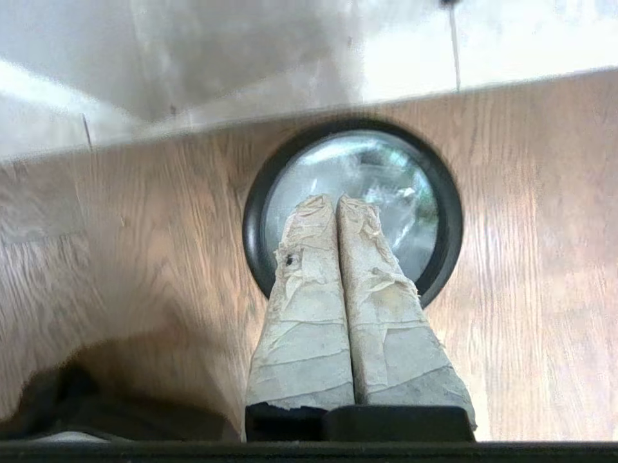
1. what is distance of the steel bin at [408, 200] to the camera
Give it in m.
0.403 metres
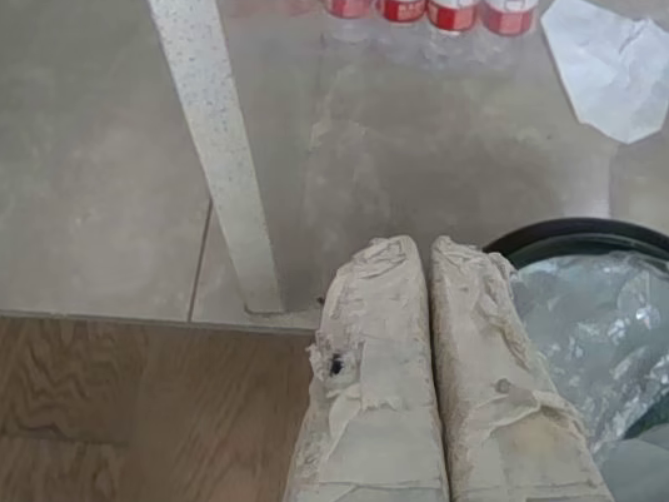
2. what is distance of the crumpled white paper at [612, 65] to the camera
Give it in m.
1.029 metres
